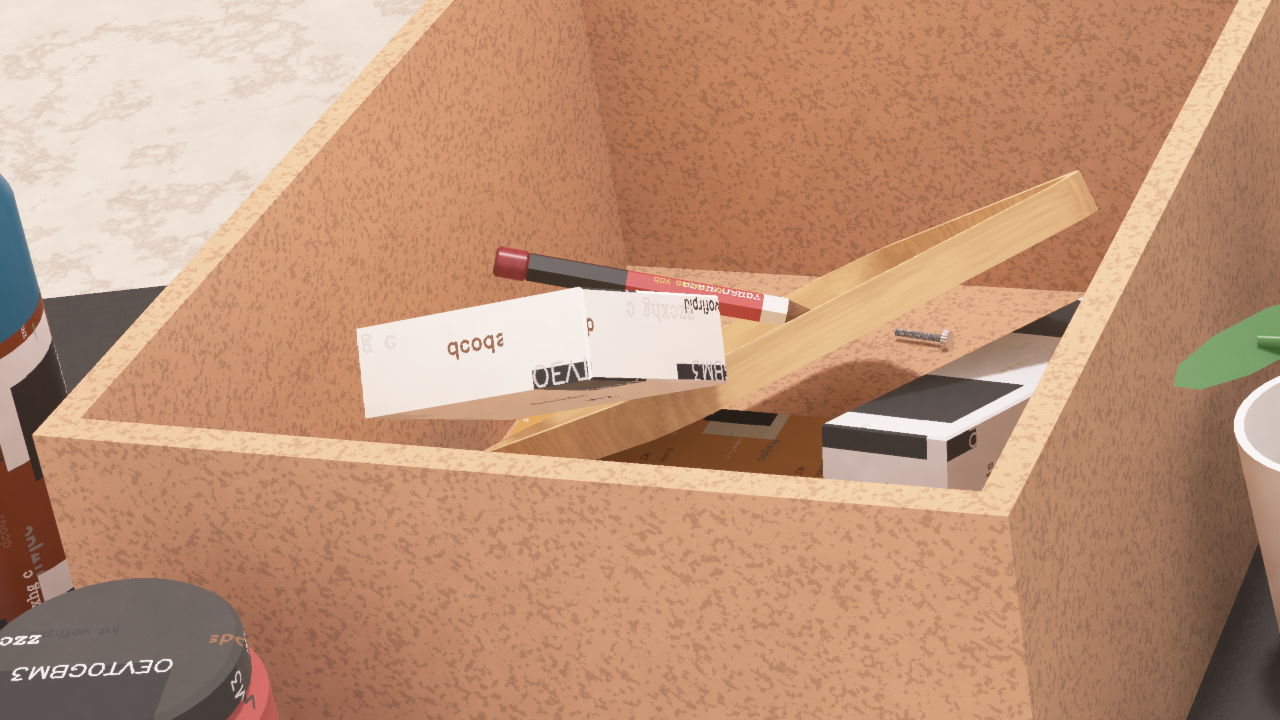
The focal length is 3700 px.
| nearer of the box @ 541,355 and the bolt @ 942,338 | the box |
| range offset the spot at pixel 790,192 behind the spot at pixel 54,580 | 0.20 m |
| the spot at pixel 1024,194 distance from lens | 1.25 m |
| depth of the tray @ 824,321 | 1.16 m |
